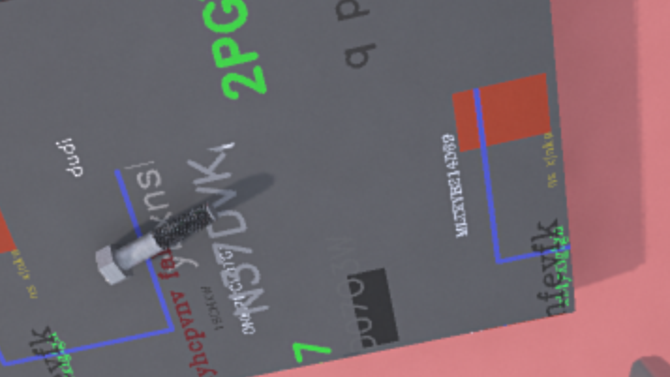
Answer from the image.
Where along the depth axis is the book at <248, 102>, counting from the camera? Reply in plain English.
The range from the camera to the book at <248, 102> is 0.200 m.
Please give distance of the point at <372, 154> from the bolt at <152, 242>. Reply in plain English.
The straight-line distance between the point at <372, 154> and the bolt at <152, 242> is 0.059 m.
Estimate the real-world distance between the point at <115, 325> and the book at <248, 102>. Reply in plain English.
Between the point at <115, 325> and the book at <248, 102>, the distance is 0.075 m.
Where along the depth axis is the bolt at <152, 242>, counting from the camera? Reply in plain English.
The bolt at <152, 242> appears at a camera distance of 0.206 m.
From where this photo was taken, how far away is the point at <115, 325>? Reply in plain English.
From the lens, the point at <115, 325> is about 0.225 m away.
